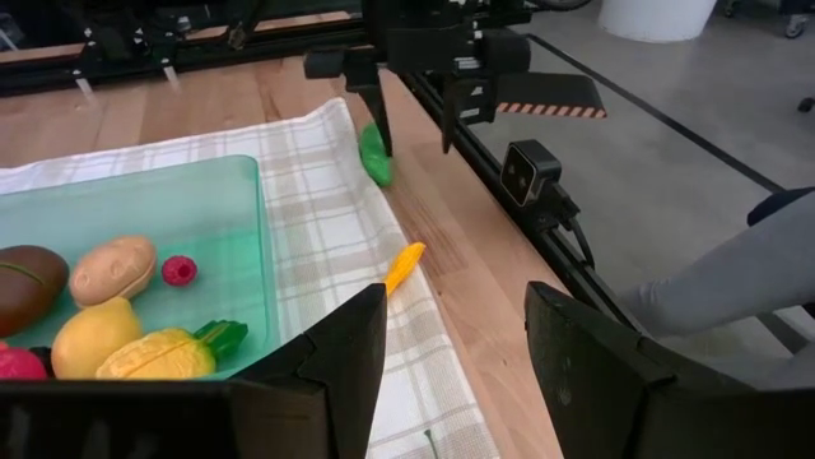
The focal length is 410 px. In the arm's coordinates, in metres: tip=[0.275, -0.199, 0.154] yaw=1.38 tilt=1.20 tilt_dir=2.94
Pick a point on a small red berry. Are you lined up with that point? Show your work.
Small red berry: at (180, 269)
Where the gripper would land if lowered straight down: below the picture
Offset right in the picture ~ -0.176 m
Offset up in the picture ~ 0.137 m
Picture right, in the arm's axes = (cos(yaw), sin(yaw)) = (cos(1.38), sin(1.38)) = (0.190, 0.982)
Picture up, in the arm's axes = (-sin(yaw), cos(yaw)) = (-0.982, 0.190)
Move = offset right * picture right + offset up * picture up = -0.176 * (0.190, 0.982) + 0.137 * (-0.982, 0.190) = (-0.168, -0.147) m
Target = tip + move = (0.275, -0.199) + (-0.168, -0.147) = (0.107, -0.346) m
Length of the move = sqrt((-0.168)**2 + (-0.147)**2) = 0.223 m
Lined up (within 0.02 m)? 0.223 >= 0.02, so no
